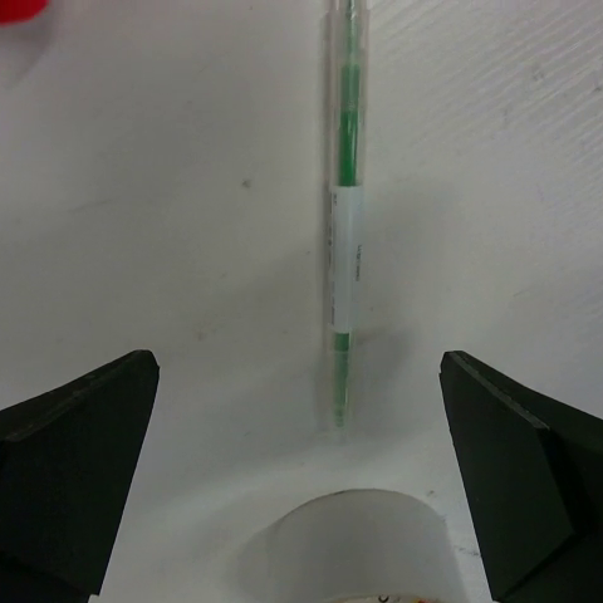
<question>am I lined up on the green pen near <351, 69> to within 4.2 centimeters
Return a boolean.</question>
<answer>False</answer>
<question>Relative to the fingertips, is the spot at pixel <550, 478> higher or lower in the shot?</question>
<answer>In the shot, the spot at pixel <550, 478> appears lower than the fingertips.</answer>
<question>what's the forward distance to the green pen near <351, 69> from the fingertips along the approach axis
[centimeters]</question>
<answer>Looks like 5.0 centimeters.</answer>
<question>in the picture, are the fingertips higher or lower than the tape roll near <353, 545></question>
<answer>In the picture, the fingertips appear higher than the tape roll near <353, 545>.</answer>
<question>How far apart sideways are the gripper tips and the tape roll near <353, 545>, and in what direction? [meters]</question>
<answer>Close to 0.020 meters right.</answer>
